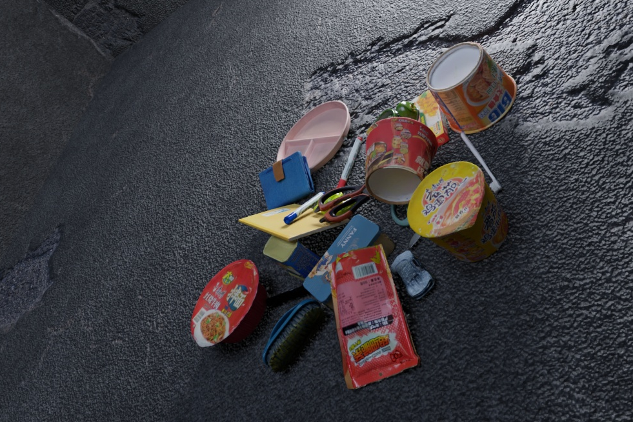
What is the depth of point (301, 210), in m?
1.231
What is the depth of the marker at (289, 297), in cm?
115.7
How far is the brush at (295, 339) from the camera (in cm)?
106.8
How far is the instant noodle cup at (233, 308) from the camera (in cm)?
121.4
